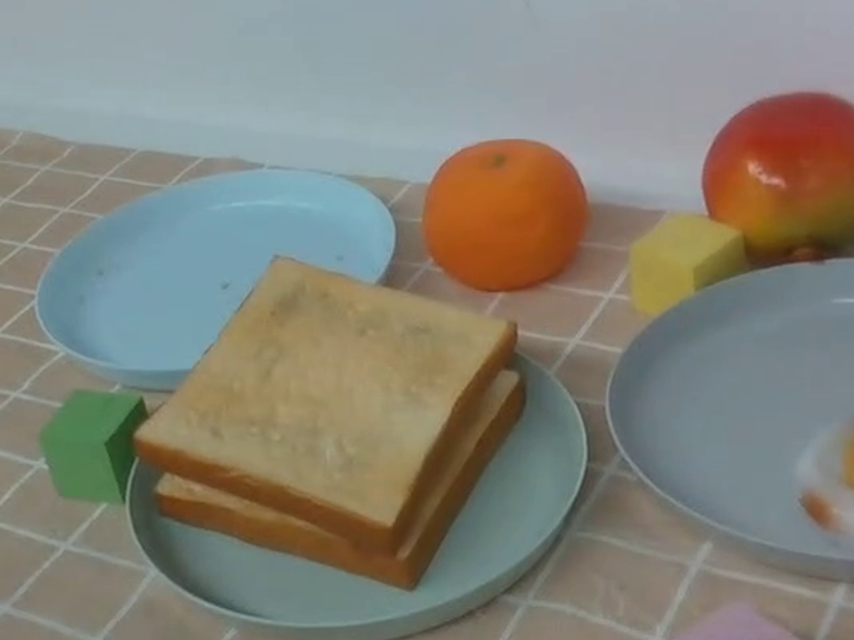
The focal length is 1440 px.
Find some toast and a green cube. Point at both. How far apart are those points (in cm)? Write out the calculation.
Toast: pixel (313, 415), depth ≈ 56.7 cm
Green cube: pixel (85, 434), depth ≈ 61.3 cm
Difference across the image ≈ 9.5 cm
Depth difference = 61.3 - 56.7 = 4.6 cm
Distance = √(difference across the image² + depth difference²) = √(9.5² + 4.6²) = 10.6 cm
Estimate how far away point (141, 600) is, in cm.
57.3
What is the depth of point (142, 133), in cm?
91.0
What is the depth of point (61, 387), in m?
0.707
